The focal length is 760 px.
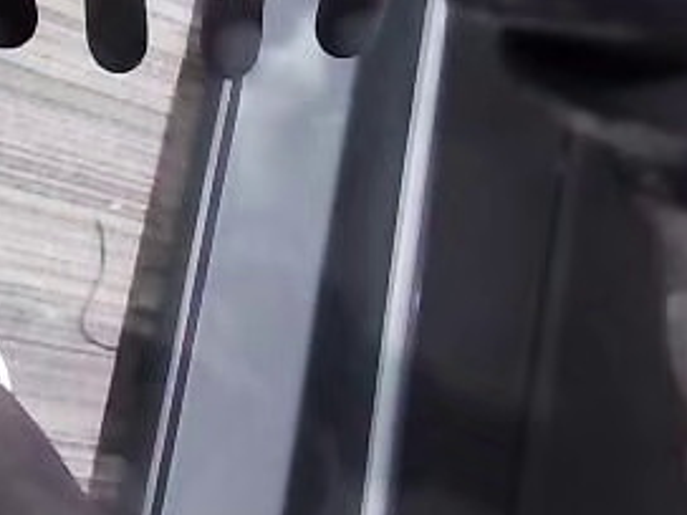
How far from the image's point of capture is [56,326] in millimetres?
570

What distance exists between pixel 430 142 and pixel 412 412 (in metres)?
0.206

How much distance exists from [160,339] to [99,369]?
0.113 meters

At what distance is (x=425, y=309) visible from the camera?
606 mm

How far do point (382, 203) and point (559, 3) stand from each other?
51.6cm

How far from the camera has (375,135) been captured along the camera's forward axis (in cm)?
58.3

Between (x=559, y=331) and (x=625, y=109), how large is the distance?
62.2 centimetres

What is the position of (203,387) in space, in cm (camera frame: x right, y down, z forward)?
(-9.3, 8.7, 50.3)

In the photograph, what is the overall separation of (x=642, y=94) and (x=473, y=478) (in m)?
0.598

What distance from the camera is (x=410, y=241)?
0.597m

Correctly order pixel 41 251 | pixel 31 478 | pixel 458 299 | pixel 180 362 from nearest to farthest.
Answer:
1. pixel 31 478
2. pixel 180 362
3. pixel 41 251
4. pixel 458 299

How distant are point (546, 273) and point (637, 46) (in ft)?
2.066

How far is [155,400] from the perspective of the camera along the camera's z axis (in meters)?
0.494

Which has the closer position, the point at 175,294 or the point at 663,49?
the point at 663,49

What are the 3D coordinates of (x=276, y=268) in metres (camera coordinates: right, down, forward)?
(-0.047, 0.008, 0.535)

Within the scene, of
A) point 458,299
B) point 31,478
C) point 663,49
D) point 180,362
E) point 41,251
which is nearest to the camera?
point 663,49

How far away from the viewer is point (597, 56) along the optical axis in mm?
75

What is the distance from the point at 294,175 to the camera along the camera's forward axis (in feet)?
1.786

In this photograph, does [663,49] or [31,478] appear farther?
[31,478]

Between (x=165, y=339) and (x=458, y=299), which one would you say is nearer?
(x=165, y=339)

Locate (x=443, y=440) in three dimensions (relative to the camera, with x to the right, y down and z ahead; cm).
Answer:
(7.4, 14.1, 61.8)

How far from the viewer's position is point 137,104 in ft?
1.987

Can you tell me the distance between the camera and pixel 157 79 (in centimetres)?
61.6
